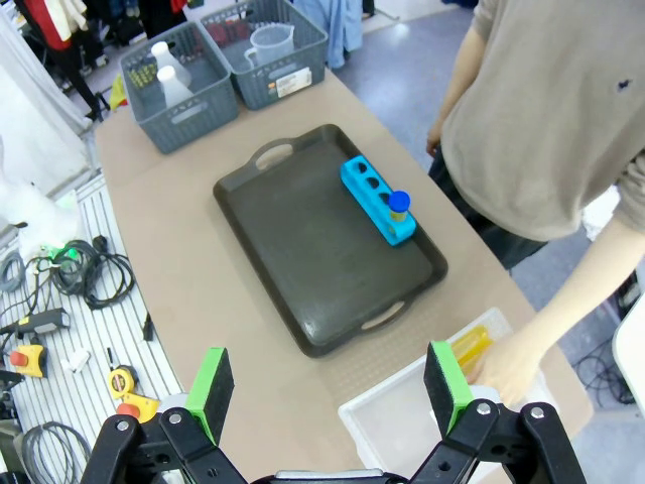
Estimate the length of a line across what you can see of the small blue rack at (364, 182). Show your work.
Real size ≈ 6.3 cm
Edges: (363, 210), (391, 189)
Size in pixels = √((391 - 363)² + (210 - 189)²) = 35 px
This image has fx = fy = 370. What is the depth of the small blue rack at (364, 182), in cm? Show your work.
Distance = focal length × real size / size in pixels = 370 × 6.3 / 35 = 66.6 cm
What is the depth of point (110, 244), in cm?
83.1
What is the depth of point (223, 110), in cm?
73.5
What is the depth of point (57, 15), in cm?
112.1
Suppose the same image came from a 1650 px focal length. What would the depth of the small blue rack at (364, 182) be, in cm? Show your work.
Distance = focal length × real size / size in pixels = 1650 × 6.3 / 35 = 297.0 cm
